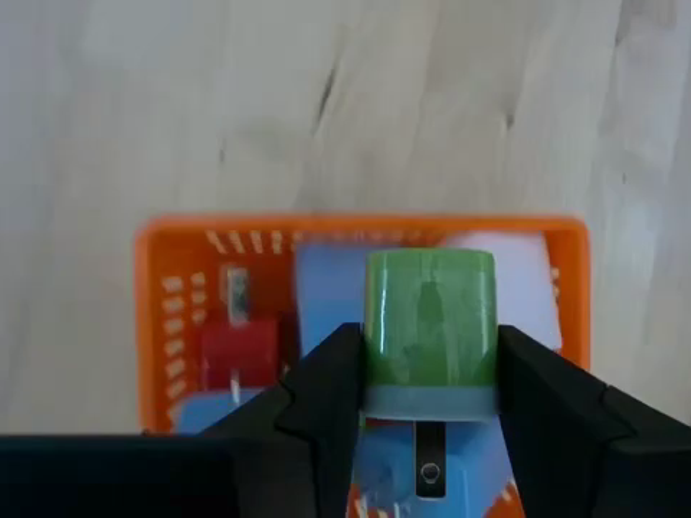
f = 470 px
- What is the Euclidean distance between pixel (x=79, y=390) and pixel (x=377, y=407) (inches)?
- Roughly 6.0 inches.
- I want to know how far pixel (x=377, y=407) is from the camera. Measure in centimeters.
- Roughly 9.0 centimeters.
